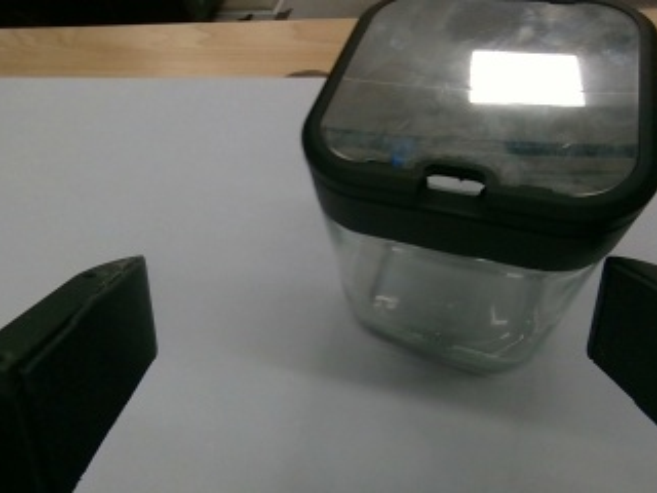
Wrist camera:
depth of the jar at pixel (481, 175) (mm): 88
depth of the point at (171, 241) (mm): 205
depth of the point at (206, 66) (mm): 315
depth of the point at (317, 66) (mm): 294
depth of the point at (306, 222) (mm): 199
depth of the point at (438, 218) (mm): 92
